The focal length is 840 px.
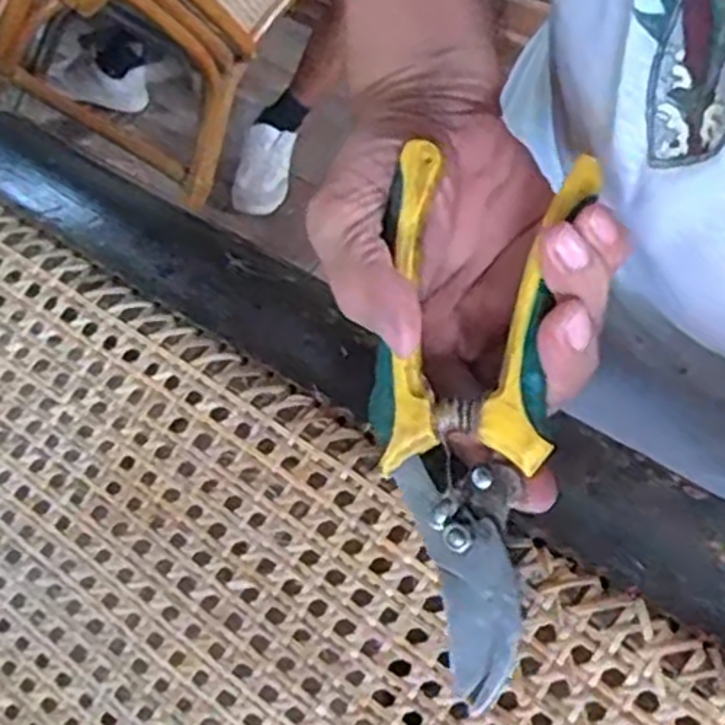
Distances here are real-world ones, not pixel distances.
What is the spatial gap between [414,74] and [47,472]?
229 millimetres

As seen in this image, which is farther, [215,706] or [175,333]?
[175,333]

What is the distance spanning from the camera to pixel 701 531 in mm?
308

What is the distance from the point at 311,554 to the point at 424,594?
1.82 inches

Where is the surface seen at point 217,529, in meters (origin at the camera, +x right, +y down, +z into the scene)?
(-0.058, 0.066, 0.333)

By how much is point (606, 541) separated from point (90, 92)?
161.6 centimetres

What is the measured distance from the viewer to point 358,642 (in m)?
0.308

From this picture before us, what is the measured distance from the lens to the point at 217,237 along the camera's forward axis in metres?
0.397

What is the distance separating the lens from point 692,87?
261 mm

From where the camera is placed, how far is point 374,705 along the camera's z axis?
302 mm

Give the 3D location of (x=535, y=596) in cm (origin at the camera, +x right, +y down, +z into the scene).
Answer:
(6.0, 8.2, 29.3)

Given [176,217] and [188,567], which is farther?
[176,217]

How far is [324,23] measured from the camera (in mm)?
1423

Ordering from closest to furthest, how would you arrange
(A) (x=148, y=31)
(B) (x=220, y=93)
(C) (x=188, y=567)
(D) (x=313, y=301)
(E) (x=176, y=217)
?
(C) (x=188, y=567) → (D) (x=313, y=301) → (E) (x=176, y=217) → (B) (x=220, y=93) → (A) (x=148, y=31)

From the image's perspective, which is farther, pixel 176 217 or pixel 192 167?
pixel 192 167

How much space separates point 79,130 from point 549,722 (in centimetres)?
160.4

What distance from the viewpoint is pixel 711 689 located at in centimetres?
27.2

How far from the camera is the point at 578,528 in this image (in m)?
0.304

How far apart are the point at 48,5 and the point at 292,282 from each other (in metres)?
0.829

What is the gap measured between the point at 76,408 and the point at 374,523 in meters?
0.143

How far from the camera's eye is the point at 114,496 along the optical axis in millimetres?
350

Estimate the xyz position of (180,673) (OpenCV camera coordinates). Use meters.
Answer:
(-0.070, 0.120, 0.325)

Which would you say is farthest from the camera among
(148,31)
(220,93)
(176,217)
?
(148,31)
